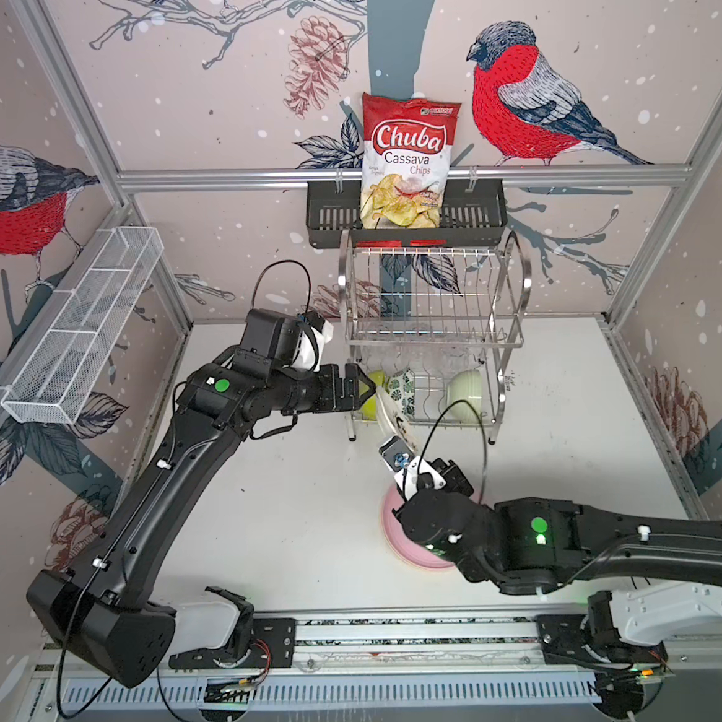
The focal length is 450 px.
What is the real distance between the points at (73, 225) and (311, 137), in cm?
48.7
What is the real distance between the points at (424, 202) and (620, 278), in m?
0.634
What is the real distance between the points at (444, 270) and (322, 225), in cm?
37.5
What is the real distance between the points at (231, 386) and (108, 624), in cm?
22.9
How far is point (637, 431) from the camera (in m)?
1.021
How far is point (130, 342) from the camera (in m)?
1.030
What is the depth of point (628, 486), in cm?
92.0
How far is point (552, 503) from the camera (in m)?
0.464
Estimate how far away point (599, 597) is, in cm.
66.6
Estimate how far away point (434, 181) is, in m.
0.878
